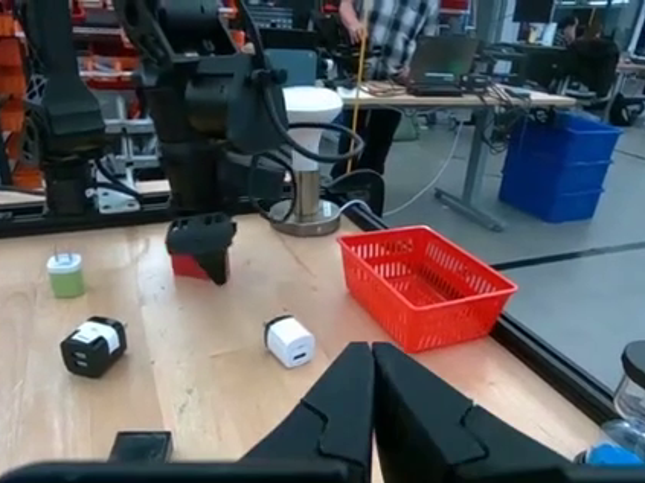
If a sheet were pulled sideways across the picture so it covered the white cap at (66, 261) before the white charger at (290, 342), which side would it come from, left or right?
A. right B. left
Answer: B
With image rows numbered from the top starting at zero, is the row number of the white charger smaller than that of the white cap at (66, 261)?
A. yes B. no
Answer: B
Copying the photo's arrangement of the white cap at (66, 261) and the white charger onto a shelf, which side would the white cap at (66, 261) occupy, right or left?
A. right B. left
Answer: B
